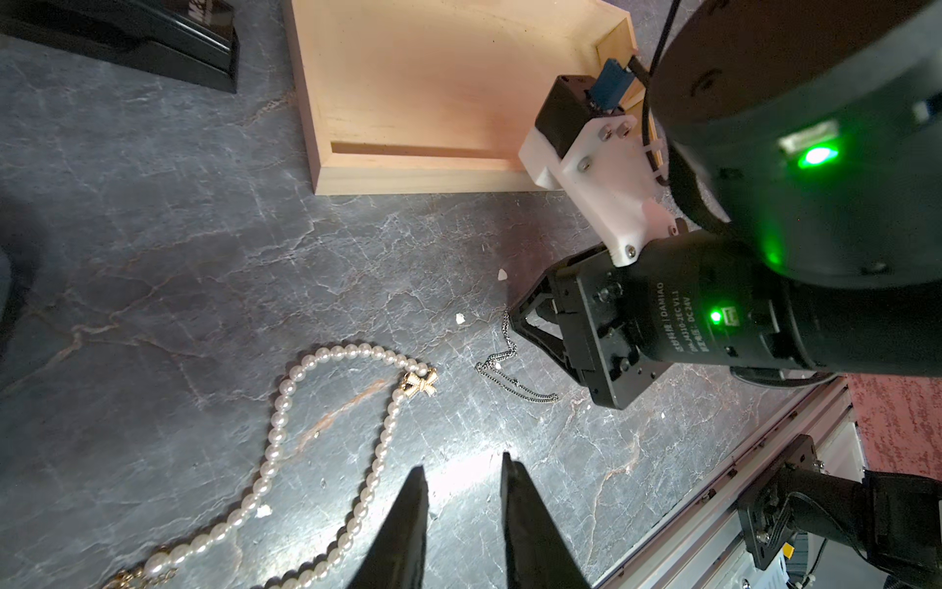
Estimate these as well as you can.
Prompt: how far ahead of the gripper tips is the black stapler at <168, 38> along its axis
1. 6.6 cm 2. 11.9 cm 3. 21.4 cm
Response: 2

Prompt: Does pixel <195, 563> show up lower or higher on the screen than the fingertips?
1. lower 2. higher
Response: 1

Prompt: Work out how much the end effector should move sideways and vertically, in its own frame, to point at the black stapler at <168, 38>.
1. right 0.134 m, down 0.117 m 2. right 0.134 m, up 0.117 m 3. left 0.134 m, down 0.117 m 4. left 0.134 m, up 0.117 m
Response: 4

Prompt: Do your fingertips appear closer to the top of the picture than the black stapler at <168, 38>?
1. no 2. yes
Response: 1

